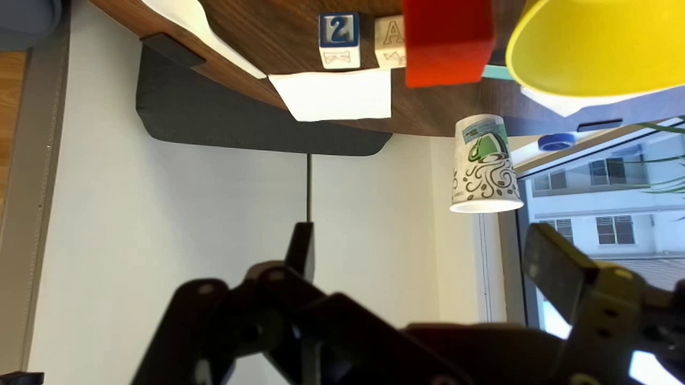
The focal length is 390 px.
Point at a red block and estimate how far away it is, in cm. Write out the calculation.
Pixel: (448, 24)
Edges: (406, 44), (494, 40)
Size in pixels = √((494 − 406)² + (44 − 40)²) = 88 px
Physical size ≈ 2.9 cm
Depth = focal length × physical size / size in pixels = 390 × 2.9 / 88 = 12.9 cm
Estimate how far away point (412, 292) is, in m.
1.731
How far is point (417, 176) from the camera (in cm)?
181.8
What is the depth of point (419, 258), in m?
1.762
